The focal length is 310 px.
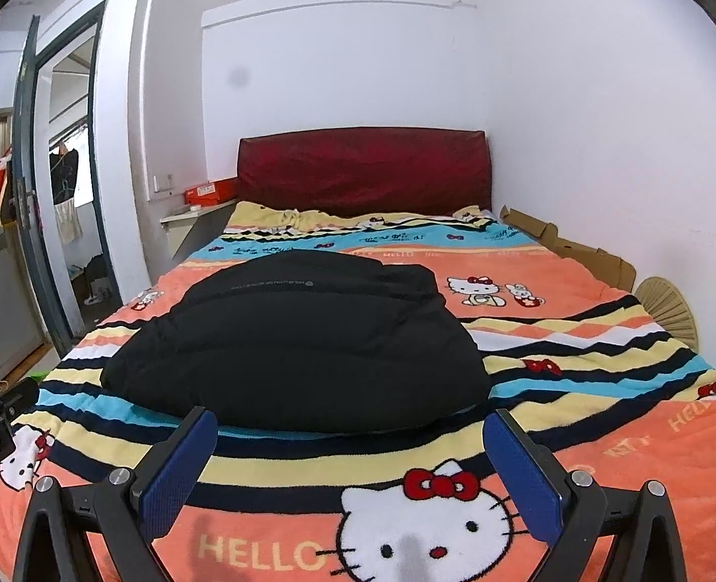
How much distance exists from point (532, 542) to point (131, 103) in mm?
1829

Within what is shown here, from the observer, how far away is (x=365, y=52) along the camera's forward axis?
4.874ft

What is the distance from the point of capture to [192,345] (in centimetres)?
33.9

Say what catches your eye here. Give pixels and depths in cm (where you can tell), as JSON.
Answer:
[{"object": "woven fan", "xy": [668, 308]}, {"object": "striped orange cartoon-cat blanket", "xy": [262, 552], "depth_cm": 17.5}, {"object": "black puffy jacket", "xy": [303, 344], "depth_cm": 33.7}]

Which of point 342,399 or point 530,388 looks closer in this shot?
point 342,399

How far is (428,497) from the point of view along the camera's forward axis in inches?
9.32

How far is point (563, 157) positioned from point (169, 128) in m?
1.876

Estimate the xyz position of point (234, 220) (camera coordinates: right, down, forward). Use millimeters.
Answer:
(-679, -404, 1618)

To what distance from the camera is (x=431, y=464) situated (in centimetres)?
28.5

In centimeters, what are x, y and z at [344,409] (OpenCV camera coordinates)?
(-1.4, 12.5, 31.5)

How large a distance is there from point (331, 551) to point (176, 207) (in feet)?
5.826

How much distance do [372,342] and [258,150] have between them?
166.6 centimetres

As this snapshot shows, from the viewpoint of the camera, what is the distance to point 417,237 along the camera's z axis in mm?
1294

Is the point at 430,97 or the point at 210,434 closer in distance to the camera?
the point at 210,434

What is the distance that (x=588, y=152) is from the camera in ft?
2.521

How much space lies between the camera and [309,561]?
169 millimetres

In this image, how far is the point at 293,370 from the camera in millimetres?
323

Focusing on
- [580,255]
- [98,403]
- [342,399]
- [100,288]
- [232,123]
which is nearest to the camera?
[342,399]
